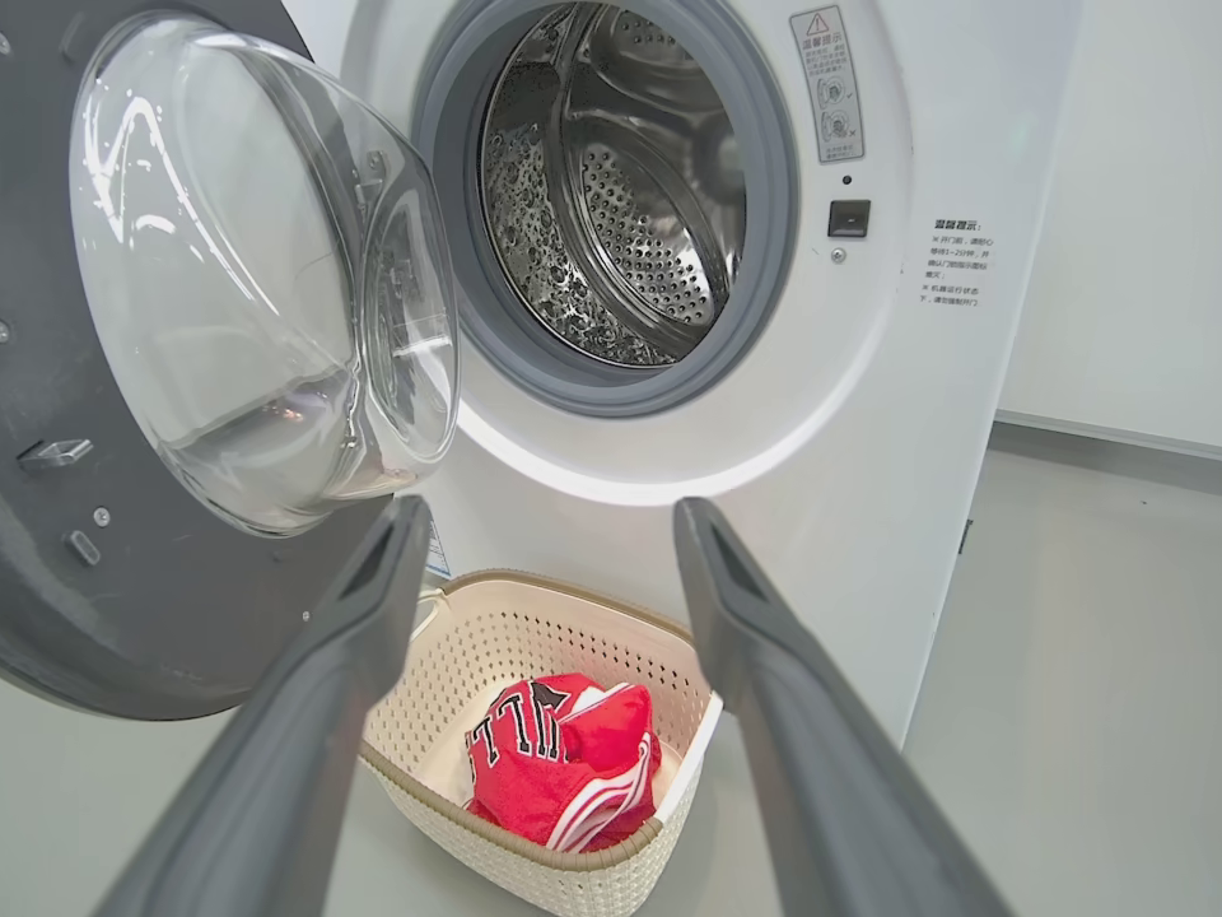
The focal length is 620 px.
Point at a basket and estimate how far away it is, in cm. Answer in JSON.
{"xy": [518, 625], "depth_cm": 65.4}
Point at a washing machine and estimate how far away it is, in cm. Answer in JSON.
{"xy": [569, 265], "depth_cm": 89.0}
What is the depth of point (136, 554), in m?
0.258
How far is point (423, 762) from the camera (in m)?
0.620
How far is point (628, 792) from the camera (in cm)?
49.2
